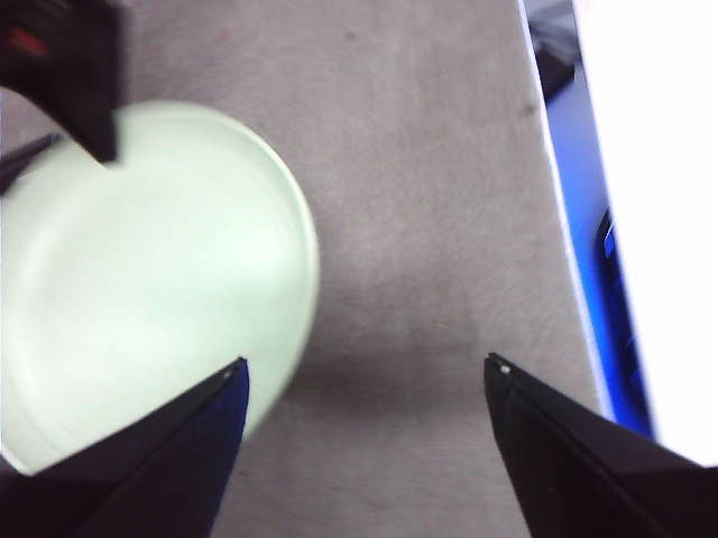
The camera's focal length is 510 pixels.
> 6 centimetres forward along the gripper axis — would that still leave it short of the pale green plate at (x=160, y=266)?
yes
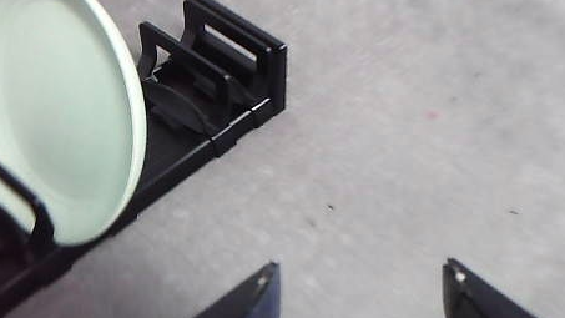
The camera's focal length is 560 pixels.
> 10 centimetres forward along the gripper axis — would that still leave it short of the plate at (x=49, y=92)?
yes
